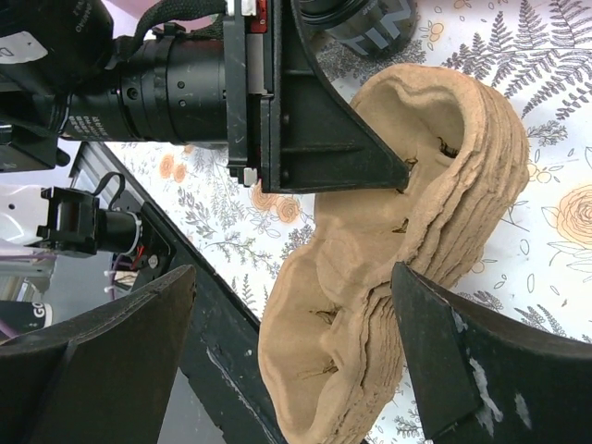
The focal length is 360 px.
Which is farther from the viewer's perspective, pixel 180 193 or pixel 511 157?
pixel 180 193

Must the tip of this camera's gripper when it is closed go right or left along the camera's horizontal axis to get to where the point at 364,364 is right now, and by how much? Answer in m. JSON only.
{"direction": "right", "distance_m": 0.034}

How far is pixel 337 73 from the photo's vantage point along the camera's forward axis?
37.1cm

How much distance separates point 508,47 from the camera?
0.27 m

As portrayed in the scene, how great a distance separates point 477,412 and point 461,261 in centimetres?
8.6

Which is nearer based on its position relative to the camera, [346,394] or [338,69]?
[346,394]

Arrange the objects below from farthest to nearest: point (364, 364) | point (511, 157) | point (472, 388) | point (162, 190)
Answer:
point (162, 190) > point (364, 364) > point (511, 157) > point (472, 388)

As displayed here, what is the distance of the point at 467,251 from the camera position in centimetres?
15.2

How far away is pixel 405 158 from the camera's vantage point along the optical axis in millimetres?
215

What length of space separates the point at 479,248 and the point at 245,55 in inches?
5.46

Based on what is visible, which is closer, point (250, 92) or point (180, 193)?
point (250, 92)

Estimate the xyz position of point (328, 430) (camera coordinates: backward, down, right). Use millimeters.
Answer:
(-180, 102, 16)

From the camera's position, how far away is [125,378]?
0.09 metres

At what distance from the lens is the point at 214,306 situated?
17.20 inches

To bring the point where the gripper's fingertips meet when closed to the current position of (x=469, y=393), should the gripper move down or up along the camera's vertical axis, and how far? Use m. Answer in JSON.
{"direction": "down", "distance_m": 0.019}

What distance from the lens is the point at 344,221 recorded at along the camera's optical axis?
215 mm

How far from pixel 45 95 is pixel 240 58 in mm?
101

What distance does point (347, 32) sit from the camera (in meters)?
0.29

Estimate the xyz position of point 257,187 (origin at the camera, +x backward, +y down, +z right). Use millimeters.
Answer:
(-419, -45, -45)

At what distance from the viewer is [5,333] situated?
2.156ft

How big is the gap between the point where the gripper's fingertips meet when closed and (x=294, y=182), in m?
0.07

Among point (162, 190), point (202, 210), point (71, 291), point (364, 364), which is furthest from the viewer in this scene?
point (71, 291)

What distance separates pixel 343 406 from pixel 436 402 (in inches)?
3.23

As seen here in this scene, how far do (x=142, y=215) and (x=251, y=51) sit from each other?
17.26 inches

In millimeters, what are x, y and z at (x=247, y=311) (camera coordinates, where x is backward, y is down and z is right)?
(-404, 95, -54)

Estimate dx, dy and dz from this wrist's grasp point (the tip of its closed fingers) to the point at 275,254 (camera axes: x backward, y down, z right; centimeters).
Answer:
(-23.7, 1.1, -2.1)

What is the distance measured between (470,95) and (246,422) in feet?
1.21
